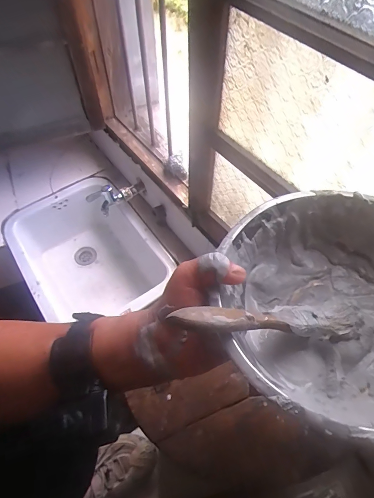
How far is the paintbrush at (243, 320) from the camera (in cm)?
25.1
